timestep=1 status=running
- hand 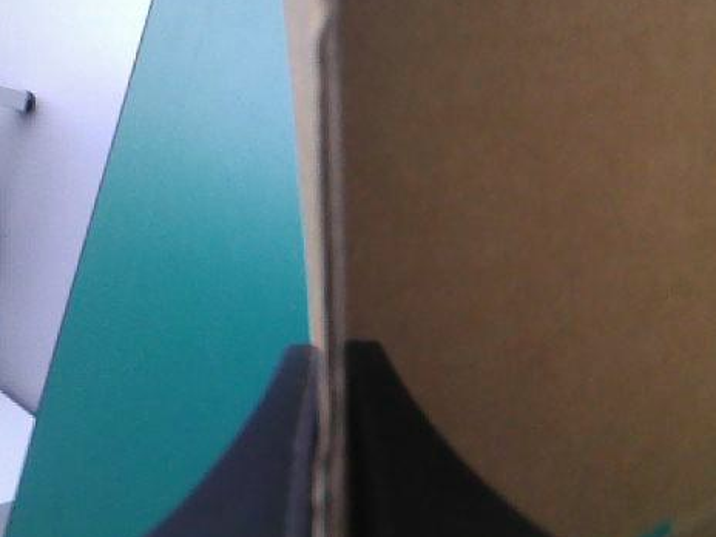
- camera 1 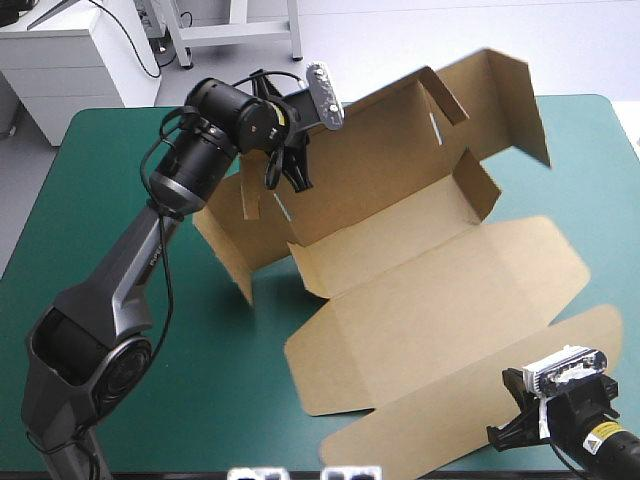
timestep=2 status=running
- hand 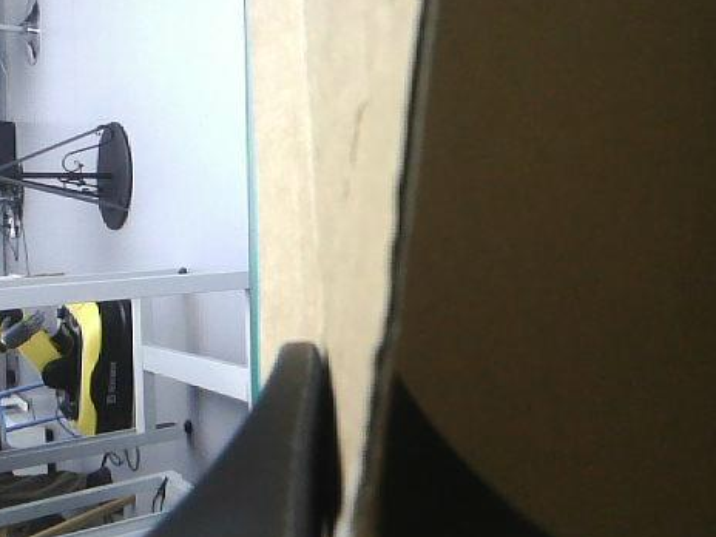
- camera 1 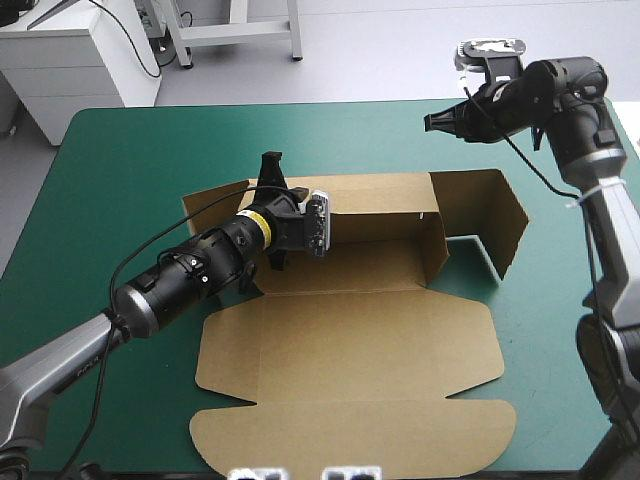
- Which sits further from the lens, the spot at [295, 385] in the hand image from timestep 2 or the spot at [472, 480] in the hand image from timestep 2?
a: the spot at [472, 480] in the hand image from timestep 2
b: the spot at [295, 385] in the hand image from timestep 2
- b
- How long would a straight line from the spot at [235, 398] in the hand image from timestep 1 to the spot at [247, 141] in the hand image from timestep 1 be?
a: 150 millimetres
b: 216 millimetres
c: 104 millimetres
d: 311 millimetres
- a
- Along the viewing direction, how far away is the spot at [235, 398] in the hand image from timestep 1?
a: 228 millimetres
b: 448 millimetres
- b
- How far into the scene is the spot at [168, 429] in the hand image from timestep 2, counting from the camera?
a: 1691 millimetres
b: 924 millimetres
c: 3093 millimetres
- c
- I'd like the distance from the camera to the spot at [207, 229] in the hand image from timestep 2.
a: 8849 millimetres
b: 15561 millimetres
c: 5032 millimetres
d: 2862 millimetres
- d
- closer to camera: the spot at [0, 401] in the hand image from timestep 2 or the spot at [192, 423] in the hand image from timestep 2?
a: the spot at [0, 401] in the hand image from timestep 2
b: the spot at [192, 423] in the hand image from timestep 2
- b
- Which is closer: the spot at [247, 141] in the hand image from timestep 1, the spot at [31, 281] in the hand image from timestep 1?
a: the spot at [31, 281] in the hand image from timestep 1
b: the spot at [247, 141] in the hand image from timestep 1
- b
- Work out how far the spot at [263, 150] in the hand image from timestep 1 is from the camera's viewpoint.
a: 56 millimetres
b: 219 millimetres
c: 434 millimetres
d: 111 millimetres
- c
